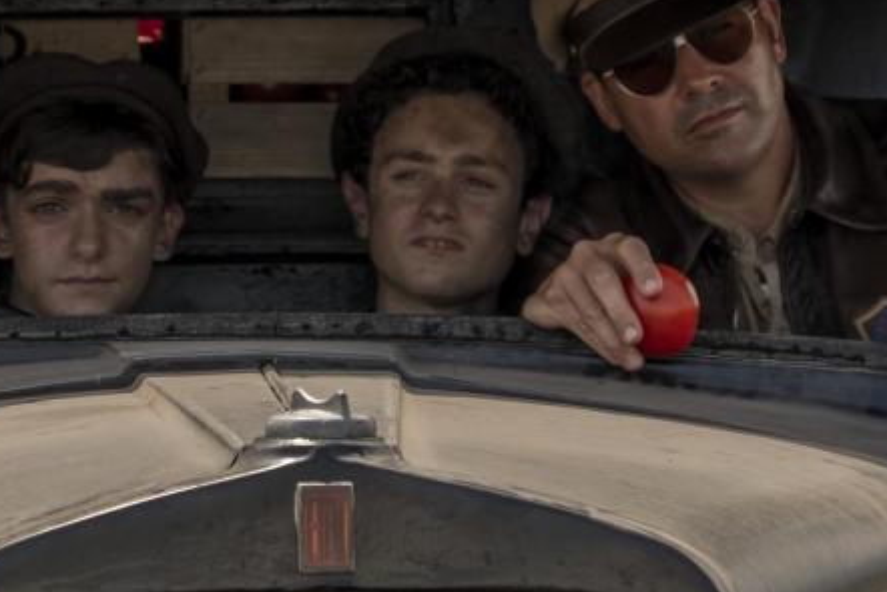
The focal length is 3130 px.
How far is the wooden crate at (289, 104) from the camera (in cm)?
516.4
